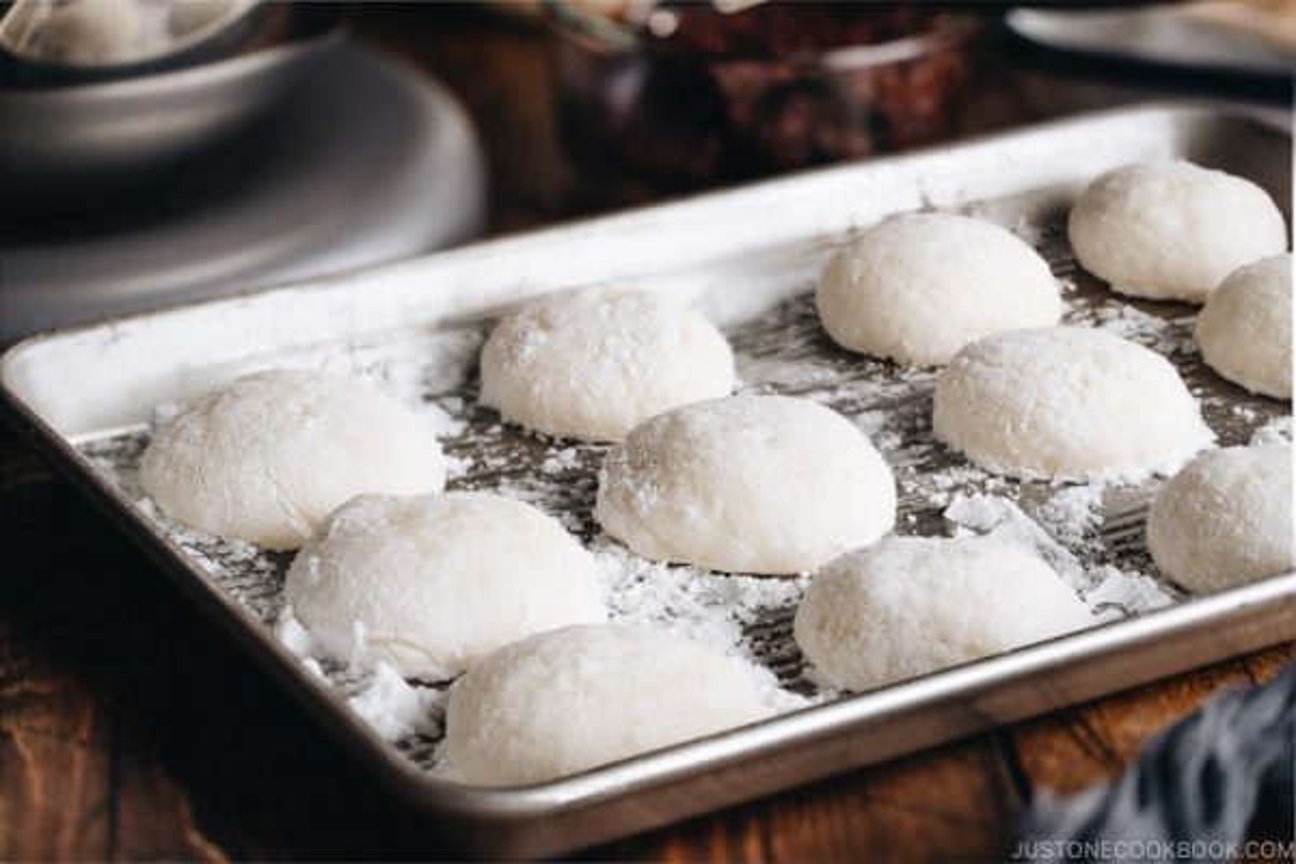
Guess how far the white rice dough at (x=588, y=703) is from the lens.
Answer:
17 inches.
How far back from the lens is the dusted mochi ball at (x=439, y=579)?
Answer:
19 inches.
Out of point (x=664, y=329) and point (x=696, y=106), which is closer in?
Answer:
Point (x=664, y=329).
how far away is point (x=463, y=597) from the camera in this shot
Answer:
19 inches.
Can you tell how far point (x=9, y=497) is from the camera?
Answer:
21 inches.
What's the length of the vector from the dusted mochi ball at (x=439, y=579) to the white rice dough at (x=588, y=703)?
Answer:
2 inches.
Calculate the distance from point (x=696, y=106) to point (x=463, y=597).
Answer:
9 inches.
